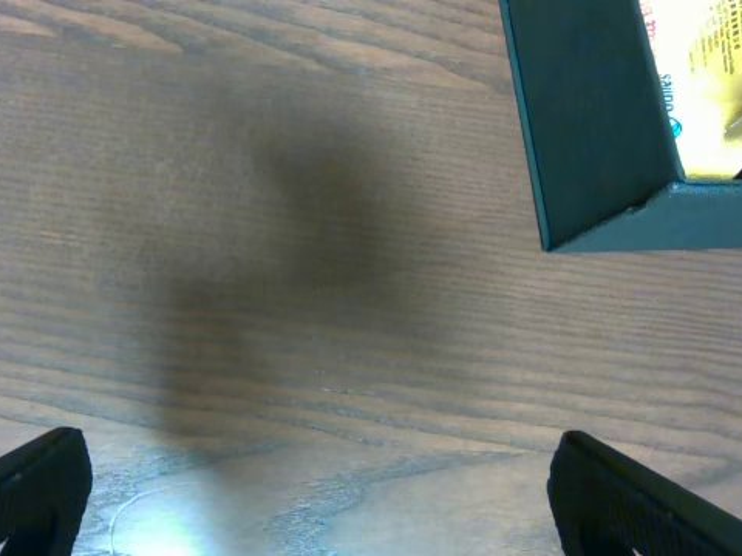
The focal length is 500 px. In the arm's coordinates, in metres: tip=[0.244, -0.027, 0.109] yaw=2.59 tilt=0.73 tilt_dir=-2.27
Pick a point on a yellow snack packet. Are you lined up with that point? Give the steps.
Yellow snack packet: at (702, 30)
Going straight down, the gripper lands at: (274, 433)
Error right in the picture ~ 0.156 m
Error up in the picture ~ 0.153 m
Picture right, in the arm's axes = (cos(yaw), sin(yaw)) = (cos(2.59), sin(2.59)) = (-0.852, 0.524)
Picture up, in the arm's axes = (-sin(yaw), cos(yaw)) = (-0.524, -0.852)
Move = error right * picture right + error up * picture up = 0.156 * (-0.852, 0.524) + 0.153 * (-0.524, -0.852) = (-0.213, -0.049) m
New position = tip + move = (0.244, -0.027) + (-0.213, -0.049) = (0.031, -0.076) m
Length of the move = sqrt((-0.213)**2 + (-0.049)**2) = 0.219 m
Lined up (within 0.02 m)? 0.219 >= 0.02, so no
